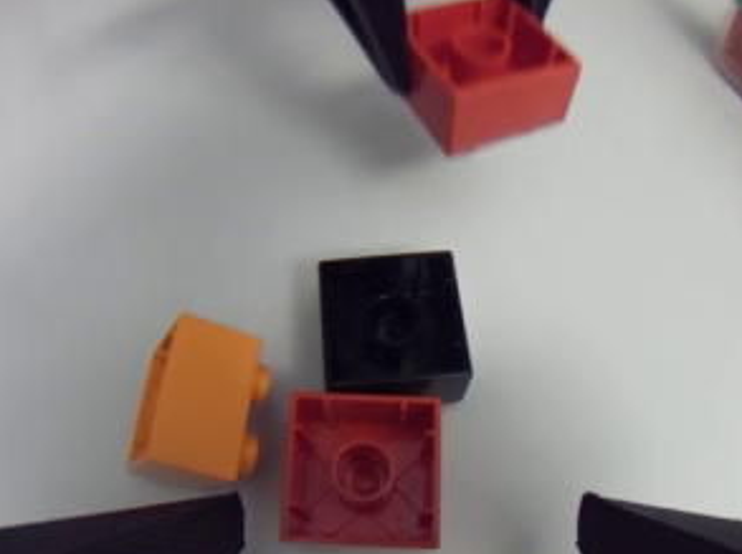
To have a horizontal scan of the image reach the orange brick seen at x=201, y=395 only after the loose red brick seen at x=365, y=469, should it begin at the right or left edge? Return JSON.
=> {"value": "right"}
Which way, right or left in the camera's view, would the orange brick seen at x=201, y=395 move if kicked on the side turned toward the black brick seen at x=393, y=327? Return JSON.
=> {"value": "left"}
